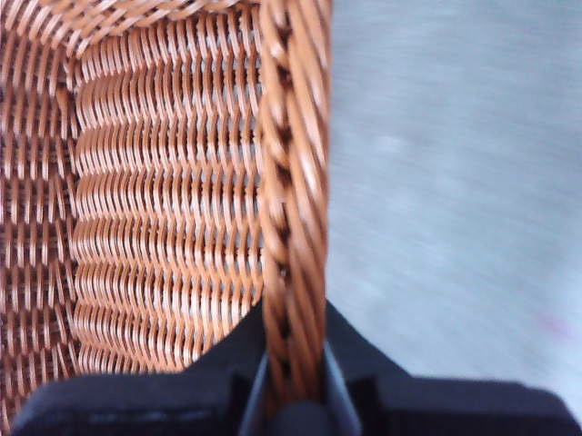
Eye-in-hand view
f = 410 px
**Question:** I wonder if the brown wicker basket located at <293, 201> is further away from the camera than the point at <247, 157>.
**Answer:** No

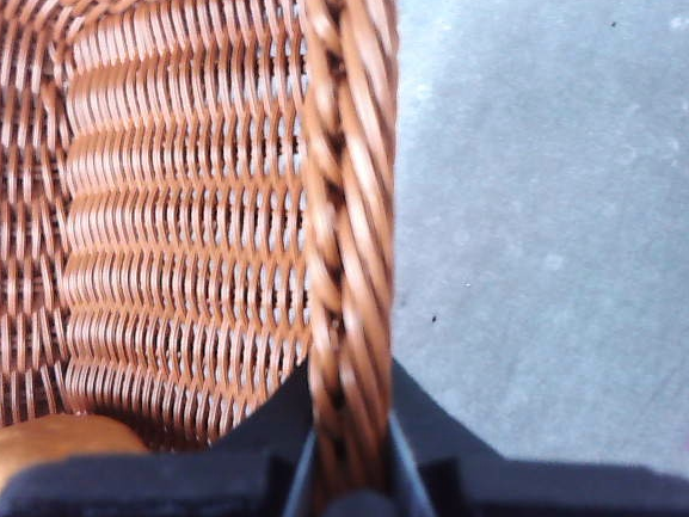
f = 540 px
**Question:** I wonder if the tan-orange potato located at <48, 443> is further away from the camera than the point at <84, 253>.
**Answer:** No

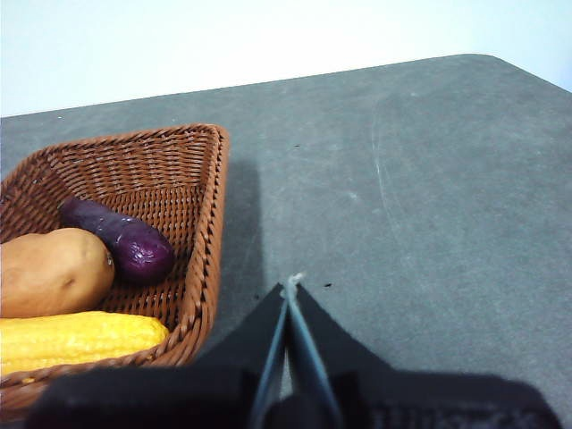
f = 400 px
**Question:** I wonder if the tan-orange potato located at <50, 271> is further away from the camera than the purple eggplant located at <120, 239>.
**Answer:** No

